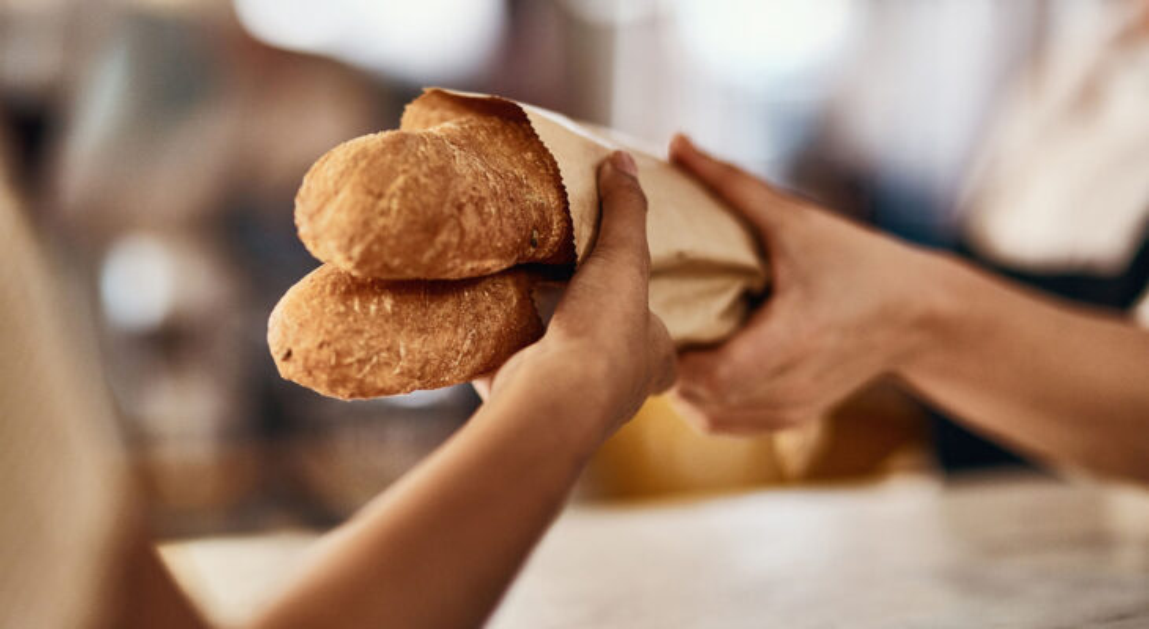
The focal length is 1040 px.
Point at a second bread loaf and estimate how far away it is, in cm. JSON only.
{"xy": [397, 331], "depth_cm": 41.7}
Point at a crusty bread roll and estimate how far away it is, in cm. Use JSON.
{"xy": [438, 203], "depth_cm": 38.7}
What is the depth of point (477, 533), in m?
0.328
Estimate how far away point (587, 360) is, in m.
0.384
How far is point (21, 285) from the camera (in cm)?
31.4
